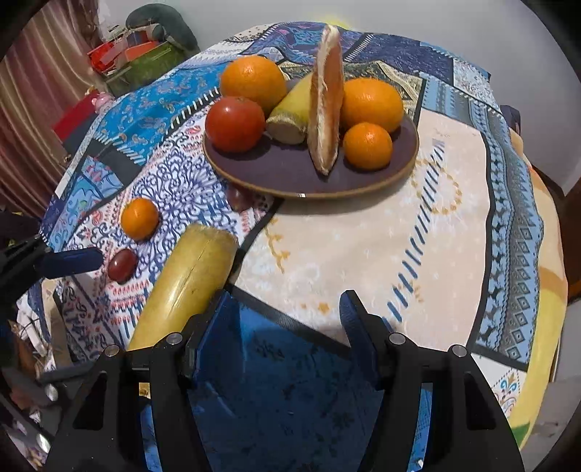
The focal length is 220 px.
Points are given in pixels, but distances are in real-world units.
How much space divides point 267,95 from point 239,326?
0.595ft

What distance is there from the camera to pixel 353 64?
11.24 inches

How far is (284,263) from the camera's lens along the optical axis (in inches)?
5.35

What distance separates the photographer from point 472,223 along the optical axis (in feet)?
0.441

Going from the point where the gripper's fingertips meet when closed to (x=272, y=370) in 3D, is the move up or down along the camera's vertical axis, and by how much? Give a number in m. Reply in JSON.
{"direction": "down", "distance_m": 0.034}

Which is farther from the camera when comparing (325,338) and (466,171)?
(466,171)

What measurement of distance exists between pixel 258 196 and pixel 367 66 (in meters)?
0.302

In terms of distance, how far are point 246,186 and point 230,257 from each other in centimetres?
4.9

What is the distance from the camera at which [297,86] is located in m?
0.178

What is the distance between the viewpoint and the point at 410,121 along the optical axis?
0.535 ft

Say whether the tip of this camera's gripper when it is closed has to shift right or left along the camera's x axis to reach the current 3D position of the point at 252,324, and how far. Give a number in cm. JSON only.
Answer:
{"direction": "left", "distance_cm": 1.9}

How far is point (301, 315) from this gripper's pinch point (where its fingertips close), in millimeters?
13

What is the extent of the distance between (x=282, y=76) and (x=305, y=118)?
5.8 centimetres

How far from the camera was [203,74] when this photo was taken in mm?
269

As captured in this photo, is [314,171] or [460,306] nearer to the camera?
[460,306]

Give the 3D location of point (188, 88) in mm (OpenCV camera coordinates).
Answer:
(-142, -226, 254)

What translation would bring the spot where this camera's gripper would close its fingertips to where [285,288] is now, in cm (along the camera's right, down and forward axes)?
(-0.1, -0.9, -0.1)

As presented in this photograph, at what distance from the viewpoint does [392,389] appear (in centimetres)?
5.0

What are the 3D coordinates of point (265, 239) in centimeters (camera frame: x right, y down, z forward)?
(-1.2, -0.1, 14.5)

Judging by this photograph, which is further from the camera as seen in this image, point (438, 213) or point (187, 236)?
point (438, 213)

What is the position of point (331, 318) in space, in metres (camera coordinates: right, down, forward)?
(0.027, 0.044, 0.119)

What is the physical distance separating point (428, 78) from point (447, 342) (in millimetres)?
391

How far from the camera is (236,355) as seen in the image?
11.1cm

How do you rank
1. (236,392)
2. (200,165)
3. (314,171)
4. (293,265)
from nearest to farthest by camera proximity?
(236,392)
(293,265)
(314,171)
(200,165)

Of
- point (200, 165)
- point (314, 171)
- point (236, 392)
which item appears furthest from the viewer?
point (200, 165)

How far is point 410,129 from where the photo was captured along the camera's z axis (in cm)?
16.0

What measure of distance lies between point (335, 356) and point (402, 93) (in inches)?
12.75
